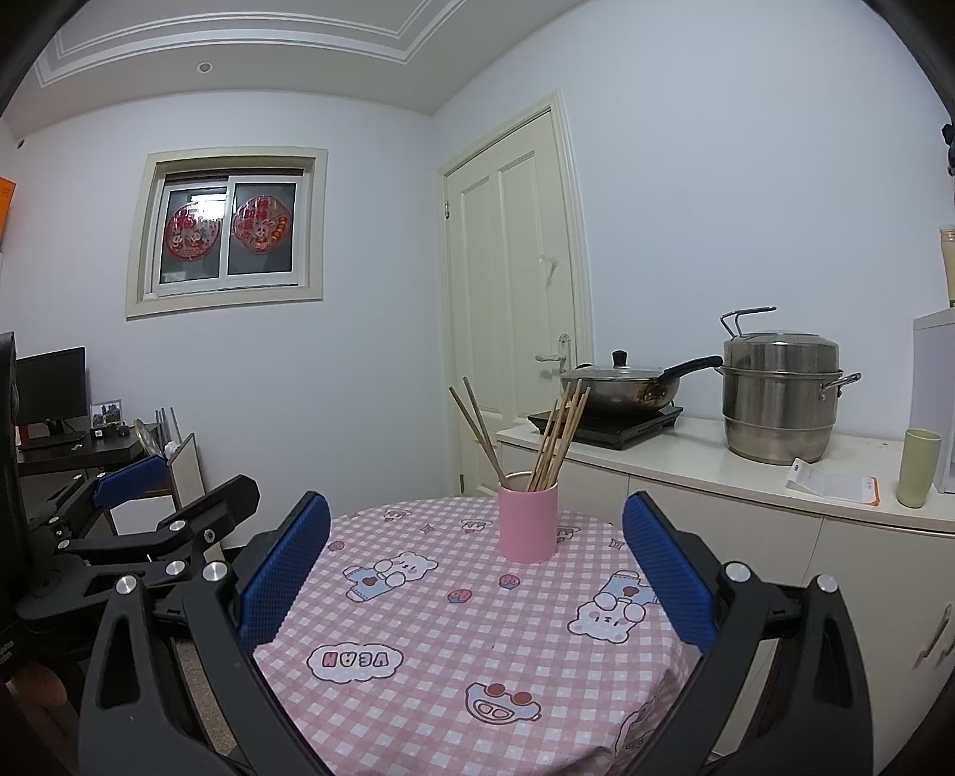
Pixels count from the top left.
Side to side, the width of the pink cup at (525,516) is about 8.0 cm.
